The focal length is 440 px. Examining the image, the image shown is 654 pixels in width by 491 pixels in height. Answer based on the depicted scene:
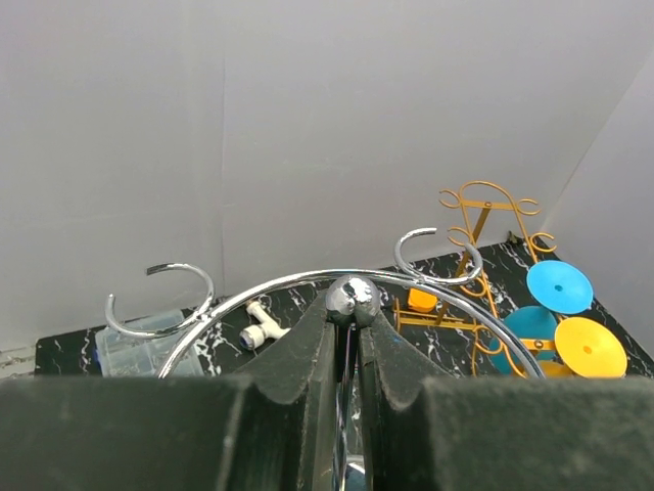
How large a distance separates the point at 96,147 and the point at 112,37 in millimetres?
141

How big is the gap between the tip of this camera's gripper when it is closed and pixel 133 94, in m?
0.498

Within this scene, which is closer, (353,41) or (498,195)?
(353,41)

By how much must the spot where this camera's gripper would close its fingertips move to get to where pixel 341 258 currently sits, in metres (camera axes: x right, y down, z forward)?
(0.025, 0.007, 0.744)

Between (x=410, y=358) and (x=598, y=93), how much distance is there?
945 mm

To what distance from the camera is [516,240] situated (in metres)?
1.076

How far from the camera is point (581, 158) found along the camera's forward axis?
0.949 metres

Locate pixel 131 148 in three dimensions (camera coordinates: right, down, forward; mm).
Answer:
(-251, -125, 585)

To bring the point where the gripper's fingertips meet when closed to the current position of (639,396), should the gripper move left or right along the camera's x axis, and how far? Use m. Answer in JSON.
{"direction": "right", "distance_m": 0.017}

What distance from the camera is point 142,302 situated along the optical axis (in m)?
0.782

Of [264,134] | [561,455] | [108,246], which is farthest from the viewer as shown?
[108,246]

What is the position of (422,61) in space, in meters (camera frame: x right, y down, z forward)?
(0.142, -0.270, 0.642)

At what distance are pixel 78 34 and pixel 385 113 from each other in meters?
0.409

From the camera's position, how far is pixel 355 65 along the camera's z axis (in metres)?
0.611

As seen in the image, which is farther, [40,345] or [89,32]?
[40,345]

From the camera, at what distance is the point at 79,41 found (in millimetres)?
483

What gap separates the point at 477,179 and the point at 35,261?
769 millimetres

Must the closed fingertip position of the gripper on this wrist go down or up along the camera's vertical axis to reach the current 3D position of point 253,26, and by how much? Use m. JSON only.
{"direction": "up", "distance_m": 0.280}

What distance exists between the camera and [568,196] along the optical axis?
1004 millimetres

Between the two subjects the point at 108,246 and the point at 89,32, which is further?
the point at 108,246

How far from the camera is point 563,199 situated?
3.339 feet

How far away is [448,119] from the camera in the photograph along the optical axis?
737 mm

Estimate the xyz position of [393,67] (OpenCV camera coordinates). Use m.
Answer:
(0.098, -0.257, 0.633)

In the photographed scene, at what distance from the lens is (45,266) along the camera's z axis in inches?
26.14

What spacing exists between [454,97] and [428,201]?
219mm

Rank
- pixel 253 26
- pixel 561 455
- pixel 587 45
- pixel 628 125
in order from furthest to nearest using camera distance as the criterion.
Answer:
pixel 628 125 > pixel 587 45 > pixel 253 26 > pixel 561 455

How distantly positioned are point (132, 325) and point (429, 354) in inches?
20.67
